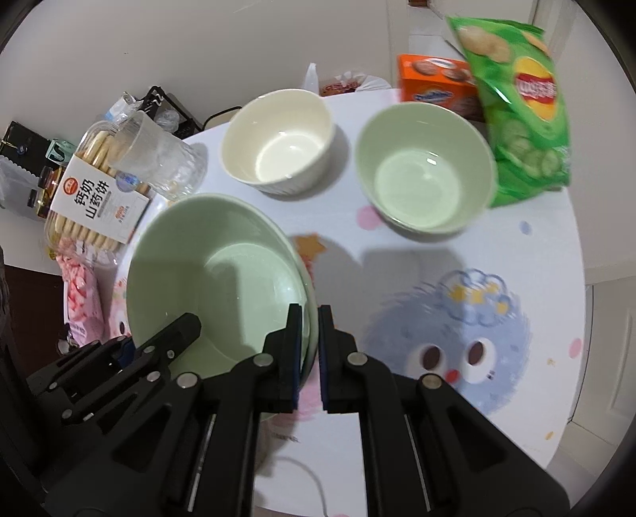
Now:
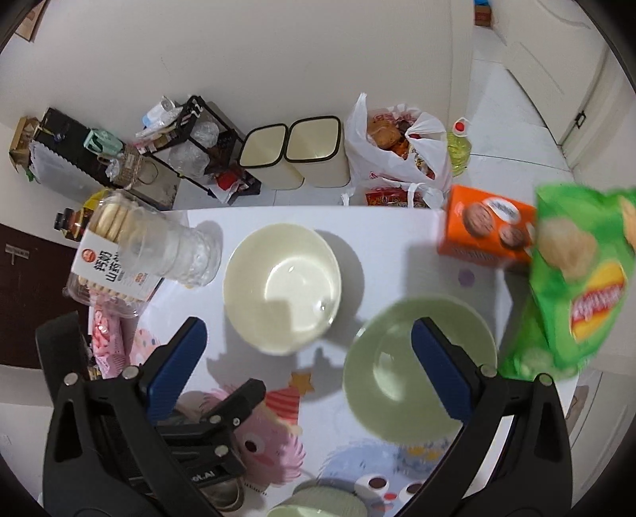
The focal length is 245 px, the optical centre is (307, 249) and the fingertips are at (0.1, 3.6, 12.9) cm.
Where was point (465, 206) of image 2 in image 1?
[412, 62]
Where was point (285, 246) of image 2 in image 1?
[274, 120]
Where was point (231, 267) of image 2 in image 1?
[226, 138]
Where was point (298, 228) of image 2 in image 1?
[287, 92]
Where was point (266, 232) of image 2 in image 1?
[257, 104]
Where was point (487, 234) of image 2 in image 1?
[434, 73]
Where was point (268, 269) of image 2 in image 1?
[259, 149]
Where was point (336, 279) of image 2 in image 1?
[325, 133]
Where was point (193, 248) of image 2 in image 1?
[179, 156]
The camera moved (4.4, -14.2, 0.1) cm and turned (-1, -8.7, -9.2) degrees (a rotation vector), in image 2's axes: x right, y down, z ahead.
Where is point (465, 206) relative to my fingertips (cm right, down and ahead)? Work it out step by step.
Same point in image 1: (412, 62)
Lens distortion: too large to triangulate
Depth by eye ~ 15.5 cm
Right of the camera ~ 11.9 cm
Down from the camera ~ -3.3 cm
From the fingertips = (right, down, depth) - fingertips = (11.9, -3.3, 15.5) - (0.1, 3.6, 12.9) = (11.8, -6.9, 2.6) cm
Between the fingers? no
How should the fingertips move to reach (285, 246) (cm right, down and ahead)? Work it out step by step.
Same point in image 1: (274, 120)
Lens distortion: too large to triangulate
Depth by eye ~ 24.1 cm
Right of the camera = (x - centre x) * depth / focal length = (285 - 307) * 24.1 / 245 = -2.2 cm
Down from the camera = (y - centre y) * depth / focal length = (246 - 249) * 24.1 / 245 = -0.3 cm
From the fingertips = (right, down, depth) - fingertips = (-2.2, -0.3, 24.1) - (0.1, 3.6, 12.9) = (-2.3, -3.9, 11.2) cm
Between the fingers? no
